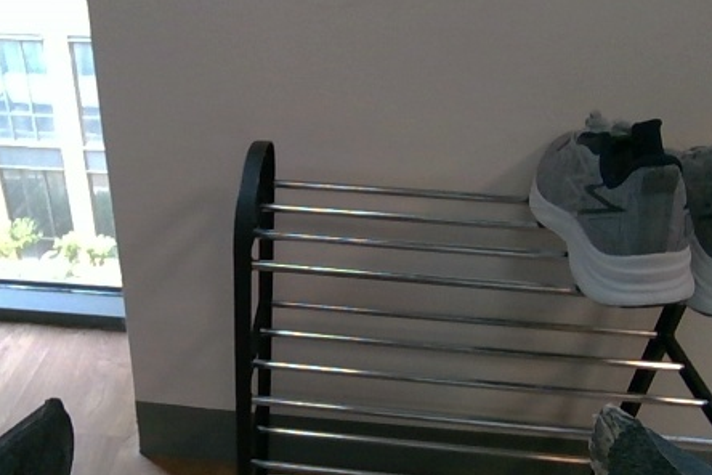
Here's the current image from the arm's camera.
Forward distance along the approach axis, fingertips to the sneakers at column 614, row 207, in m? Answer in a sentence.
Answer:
Along the gripper's pointing direction, the sneakers at column 614, row 207 lies ahead of the fingertips by 0.350m.
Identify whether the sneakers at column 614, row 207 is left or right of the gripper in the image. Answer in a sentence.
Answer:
With the gripper as reference, the sneakers at column 614, row 207 sits to the right.
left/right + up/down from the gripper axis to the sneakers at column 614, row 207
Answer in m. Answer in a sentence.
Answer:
Aligning the claw with the sneakers at column 614, row 207 in the tool frame takes 0.242m right and 0.111m down.
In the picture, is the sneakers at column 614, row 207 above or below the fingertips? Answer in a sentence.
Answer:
The sneakers at column 614, row 207 appears above the fingertips in the picture.
